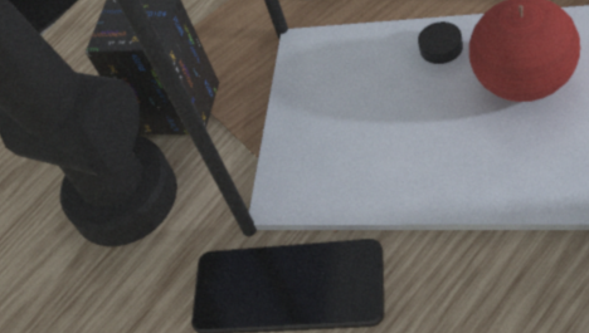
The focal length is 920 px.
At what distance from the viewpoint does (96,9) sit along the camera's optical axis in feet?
3.15

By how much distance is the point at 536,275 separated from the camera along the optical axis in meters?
0.68

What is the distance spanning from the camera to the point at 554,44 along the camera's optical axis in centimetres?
69.6

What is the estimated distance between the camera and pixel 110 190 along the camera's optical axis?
2.440 feet

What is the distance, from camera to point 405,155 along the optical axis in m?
0.75

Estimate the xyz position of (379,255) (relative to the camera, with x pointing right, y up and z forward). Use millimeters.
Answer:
(64, -68, 707)

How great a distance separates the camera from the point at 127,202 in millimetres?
757

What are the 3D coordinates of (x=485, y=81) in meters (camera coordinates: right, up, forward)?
(0.147, 0.066, 0.727)

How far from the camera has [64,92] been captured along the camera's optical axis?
2.139 feet

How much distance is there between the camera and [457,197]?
0.72 m

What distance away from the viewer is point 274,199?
0.76 metres

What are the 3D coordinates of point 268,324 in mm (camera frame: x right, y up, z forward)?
(-20, -119, 694)

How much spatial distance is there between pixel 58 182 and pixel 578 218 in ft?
1.47
